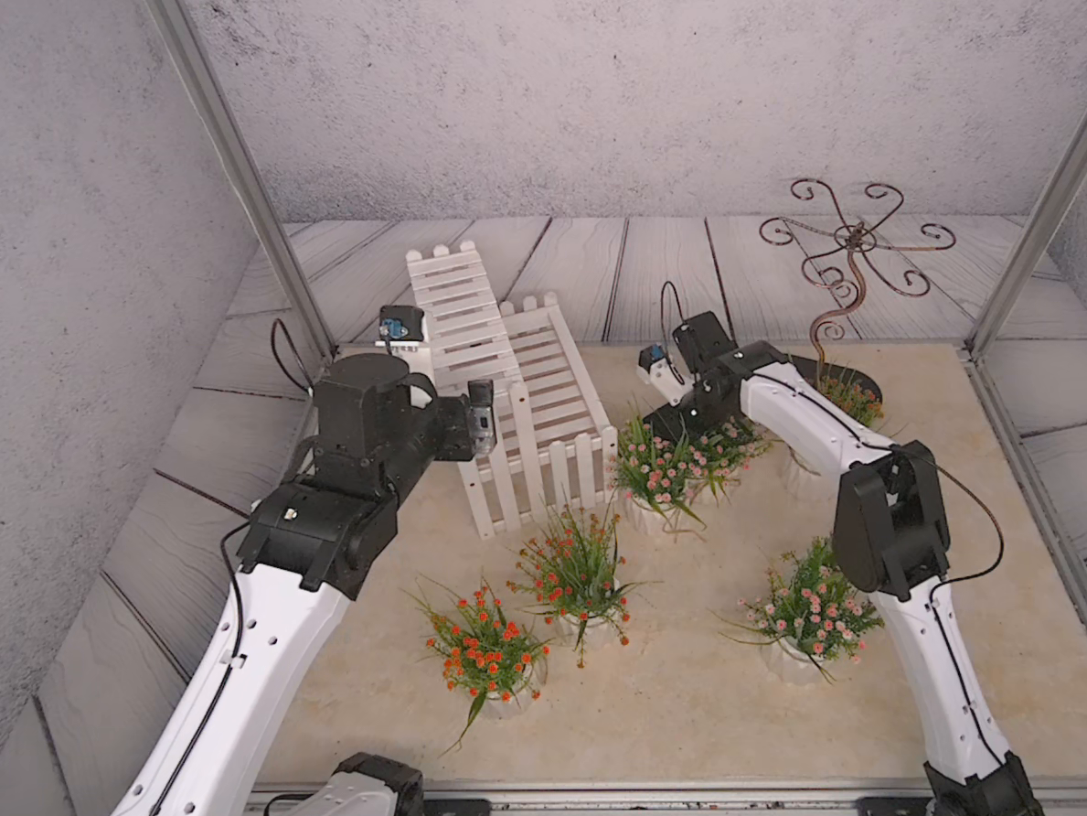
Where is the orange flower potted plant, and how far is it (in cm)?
(483, 658), 72.2 cm
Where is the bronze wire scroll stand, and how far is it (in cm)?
(852, 241), 92.5 cm
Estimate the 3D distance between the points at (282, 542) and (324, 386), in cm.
10.9
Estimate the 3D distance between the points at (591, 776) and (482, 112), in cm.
85.4
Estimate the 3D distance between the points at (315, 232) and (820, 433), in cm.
85.0
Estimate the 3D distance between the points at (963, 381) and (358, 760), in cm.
106.0
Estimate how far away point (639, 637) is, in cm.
90.0
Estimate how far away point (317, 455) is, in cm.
50.5
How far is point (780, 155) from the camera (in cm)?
100.3
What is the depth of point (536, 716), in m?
0.836
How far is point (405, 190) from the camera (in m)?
1.039
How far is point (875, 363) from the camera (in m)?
1.214
